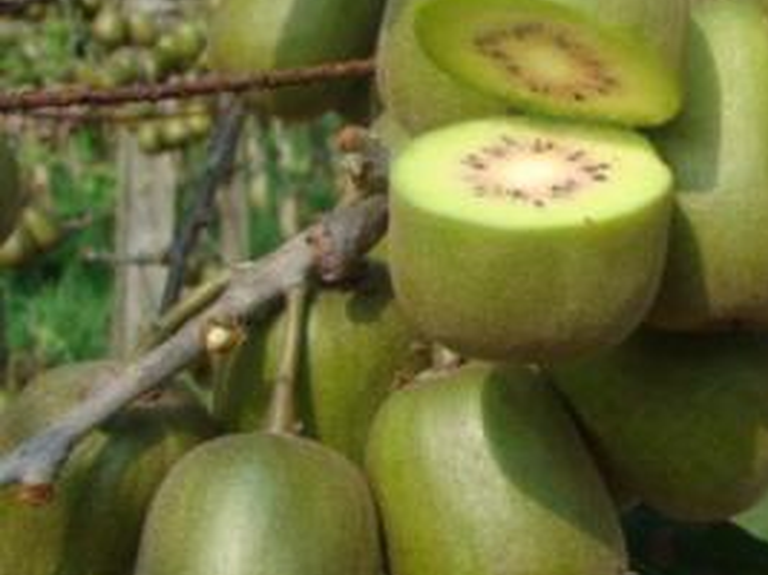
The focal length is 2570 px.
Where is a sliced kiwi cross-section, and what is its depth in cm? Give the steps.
Location: (527, 237)
Opposite edges: (389, 242), (668, 225)
Size in the image = sqrt((668 - 389)**2 + (242 - 225)**2) = 280 px
True size ~ 4.5 cm
Distance = focal length * true size / size in the image = 2570 * 4.5 / 280 = 41.3 cm
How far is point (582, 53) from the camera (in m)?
0.426
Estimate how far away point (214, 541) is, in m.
0.441
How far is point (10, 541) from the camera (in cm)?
46.6
